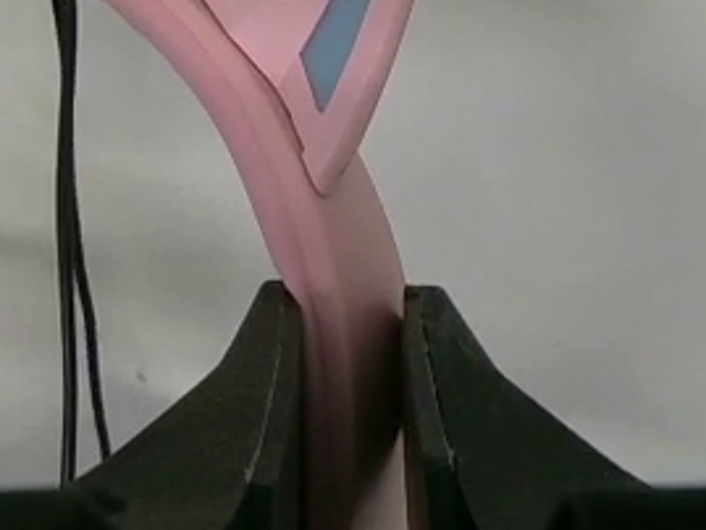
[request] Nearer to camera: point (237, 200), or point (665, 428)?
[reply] point (665, 428)
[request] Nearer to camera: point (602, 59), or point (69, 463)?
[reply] point (602, 59)
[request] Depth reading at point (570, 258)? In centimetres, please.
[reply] 35.1
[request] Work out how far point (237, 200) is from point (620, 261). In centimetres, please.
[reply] 15.5
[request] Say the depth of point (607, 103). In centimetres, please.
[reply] 33.1
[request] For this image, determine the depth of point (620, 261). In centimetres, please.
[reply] 34.3
